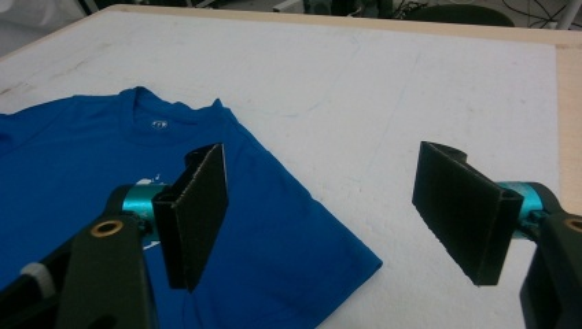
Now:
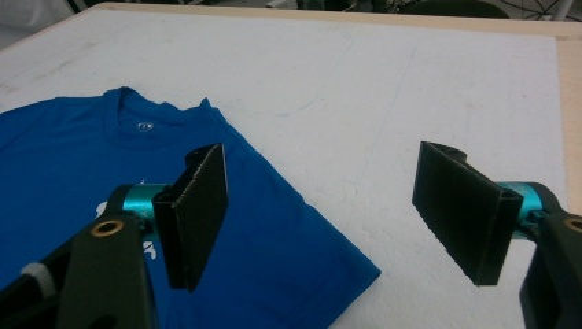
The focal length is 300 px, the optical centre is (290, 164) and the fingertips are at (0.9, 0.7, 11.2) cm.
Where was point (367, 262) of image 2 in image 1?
[369, 254]
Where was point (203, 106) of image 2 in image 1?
[216, 106]
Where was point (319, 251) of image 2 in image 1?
[324, 243]
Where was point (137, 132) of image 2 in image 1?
[152, 129]
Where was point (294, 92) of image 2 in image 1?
[302, 94]
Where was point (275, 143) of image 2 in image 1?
[284, 142]
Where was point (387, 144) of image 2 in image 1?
[391, 145]
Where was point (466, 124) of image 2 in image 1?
[466, 127]
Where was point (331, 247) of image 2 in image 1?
[335, 240]
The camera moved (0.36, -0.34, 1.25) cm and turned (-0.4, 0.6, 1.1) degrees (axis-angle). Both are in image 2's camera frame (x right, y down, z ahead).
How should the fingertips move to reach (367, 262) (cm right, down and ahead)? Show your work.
In image 1: (369, 254)
Lens distortion: small
With the camera's turn undone = (369, 254) rotated by (0.4, -0.6, -1.1) degrees = (367, 250)
Shift in y = 250 - 262 = -12 px
Pixels from centre = 250 - 164 = 86 px
Depth = (focal length * move down - pixels from centre * move ahead) / shift = (300 * (-0.34) - 86 * 1.25) / (-12) = (-102 - 107.5) / (-12) = -209.5 / (-12) = 17.5 cm
Right of the camera = (x - centre x) * depth / focal length = (367 - 290) * 17.5 / 300 = 4.5 cm
Down from the camera = (y - centre y) * depth / focal length = (262 - 164) * 17.5 / 300 = 5.7 cm
Offset = (right, down, depth) - fingertips = (4.5, 5.7, 17.5) - (0.9, 0.7, 11.2) = (3.6, 5.0, 6.3) cm
Would closing now pinch that exact spot? no
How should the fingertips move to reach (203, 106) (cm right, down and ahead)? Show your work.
In image 1: (216, 106)
Lens distortion: small
With the camera's turn undone = (216, 106) rotated by (0.4, -0.6, -1.1) degrees = (211, 105)
Shift in x = 211 - 203 = 8 px, too small to triangulate
Estimated depth: about 28.2 cm
Right of the camera = (x - centre x) * depth / focal length = (203 - 290) * 28.2 / 300 = -8.2 cm
Down from the camera = (y - centre y) * depth / focal length = (106 - 164) * 28.2 / 300 = -5.5 cm
Offset = (right, down, depth) - fingertips = (-8.2, -5.5, 28.2) - (0.9, 0.7, 11.2) = (-9.1, -6.2, 17.0) cm
Would closing now pinch that exact spot? no
